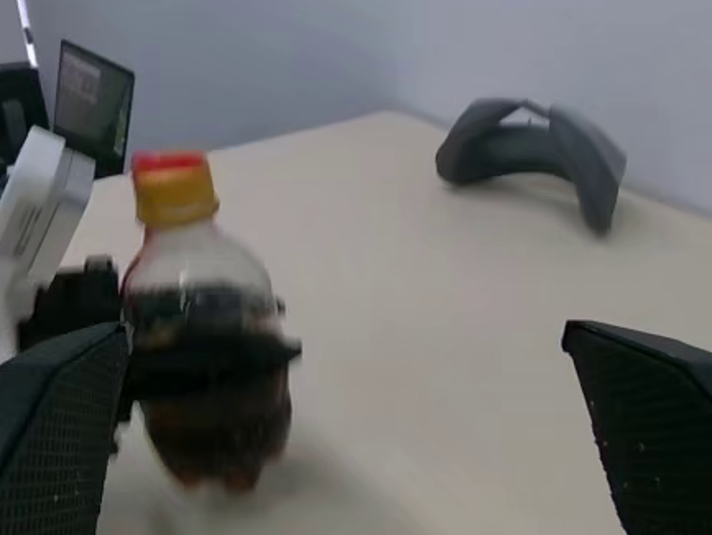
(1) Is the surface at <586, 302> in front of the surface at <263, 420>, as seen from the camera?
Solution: No
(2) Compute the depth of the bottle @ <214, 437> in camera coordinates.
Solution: 9.8 in
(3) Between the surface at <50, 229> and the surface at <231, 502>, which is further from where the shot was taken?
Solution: The surface at <231, 502>
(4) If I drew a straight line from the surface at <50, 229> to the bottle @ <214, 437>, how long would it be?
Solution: 4.1 in
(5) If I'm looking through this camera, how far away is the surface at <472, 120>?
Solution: 22.9 in
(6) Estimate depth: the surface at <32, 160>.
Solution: 7.5 in
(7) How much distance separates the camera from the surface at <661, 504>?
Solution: 3.2 in
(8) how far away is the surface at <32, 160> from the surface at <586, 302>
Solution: 15.4 in
